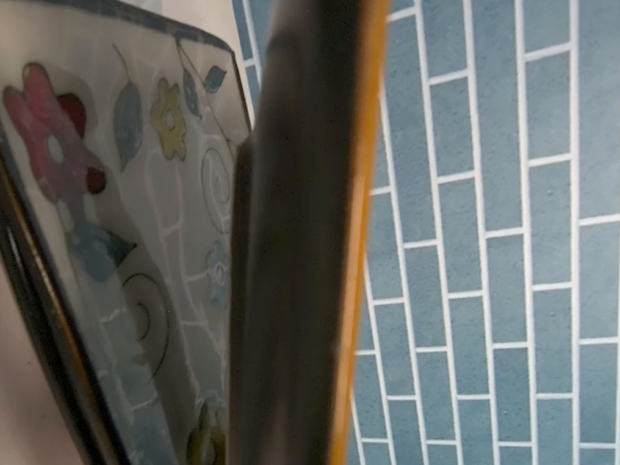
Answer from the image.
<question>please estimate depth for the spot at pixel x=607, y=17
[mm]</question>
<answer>409 millimetres</answer>
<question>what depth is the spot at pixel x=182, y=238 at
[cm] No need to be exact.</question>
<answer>18 centimetres</answer>
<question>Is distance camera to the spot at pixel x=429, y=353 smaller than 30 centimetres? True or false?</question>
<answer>false</answer>
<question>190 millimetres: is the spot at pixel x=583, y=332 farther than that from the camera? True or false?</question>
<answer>true</answer>
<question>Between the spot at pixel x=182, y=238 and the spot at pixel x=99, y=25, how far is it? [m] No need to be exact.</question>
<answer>0.08 metres</answer>
